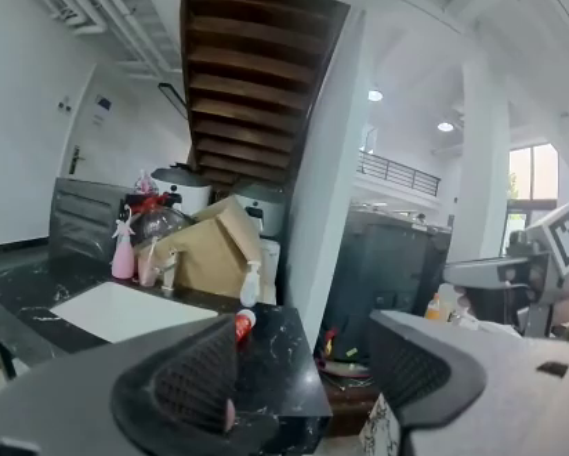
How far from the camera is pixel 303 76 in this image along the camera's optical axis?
161.2 centimetres

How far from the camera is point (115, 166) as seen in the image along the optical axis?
8.548ft

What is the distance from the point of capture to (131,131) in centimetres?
271.1

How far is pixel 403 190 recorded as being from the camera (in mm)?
3679

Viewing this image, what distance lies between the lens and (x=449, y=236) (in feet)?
3.963

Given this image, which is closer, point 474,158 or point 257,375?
point 257,375

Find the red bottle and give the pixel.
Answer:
[240, 326]

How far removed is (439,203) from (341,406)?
4394 millimetres

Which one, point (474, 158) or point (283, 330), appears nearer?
point (283, 330)

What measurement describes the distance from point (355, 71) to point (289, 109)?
108.5 cm

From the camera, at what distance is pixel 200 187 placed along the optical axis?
5.821 ft

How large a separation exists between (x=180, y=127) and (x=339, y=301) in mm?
4465

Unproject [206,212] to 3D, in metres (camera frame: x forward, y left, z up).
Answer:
(1.170, 0.450, 0.088)

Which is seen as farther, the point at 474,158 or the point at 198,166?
the point at 198,166

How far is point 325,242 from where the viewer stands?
1041mm

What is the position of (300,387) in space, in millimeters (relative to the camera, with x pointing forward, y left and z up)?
(401, -28, -355)

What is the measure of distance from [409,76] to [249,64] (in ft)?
5.722

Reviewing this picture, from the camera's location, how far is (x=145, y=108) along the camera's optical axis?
2.812 metres
